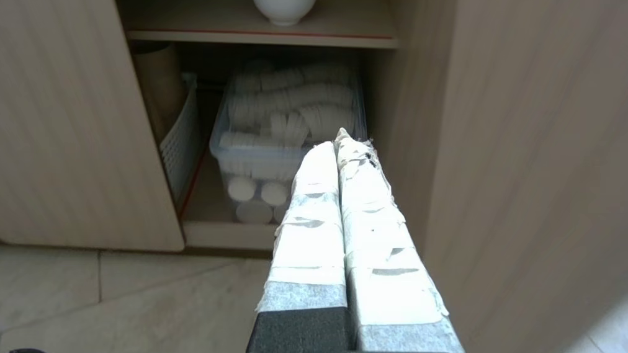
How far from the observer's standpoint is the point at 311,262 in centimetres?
8.5

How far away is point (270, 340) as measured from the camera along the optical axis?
68mm

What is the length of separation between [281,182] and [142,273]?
1.268 feet

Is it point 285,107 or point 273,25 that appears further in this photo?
point 285,107

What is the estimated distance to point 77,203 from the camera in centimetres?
76.4

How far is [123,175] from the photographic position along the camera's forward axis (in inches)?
27.89

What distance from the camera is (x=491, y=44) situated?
34.8 cm

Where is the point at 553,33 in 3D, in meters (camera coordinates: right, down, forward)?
(0.161, -0.096, 0.270)

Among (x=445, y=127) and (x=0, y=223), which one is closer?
(x=445, y=127)

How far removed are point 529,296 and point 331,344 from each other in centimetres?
30.8

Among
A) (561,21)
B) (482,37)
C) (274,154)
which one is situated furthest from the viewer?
(274,154)

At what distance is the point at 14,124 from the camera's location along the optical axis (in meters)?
0.63

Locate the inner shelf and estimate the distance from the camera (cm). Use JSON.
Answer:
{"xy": [203, 17], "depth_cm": 69.2}

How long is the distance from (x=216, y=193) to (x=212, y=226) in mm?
103

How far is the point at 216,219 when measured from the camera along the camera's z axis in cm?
86.0

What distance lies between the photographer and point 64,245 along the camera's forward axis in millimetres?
863

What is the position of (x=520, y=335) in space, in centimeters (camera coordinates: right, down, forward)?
(16.8, 13.0, 33.1)

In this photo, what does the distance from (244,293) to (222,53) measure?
2.068ft
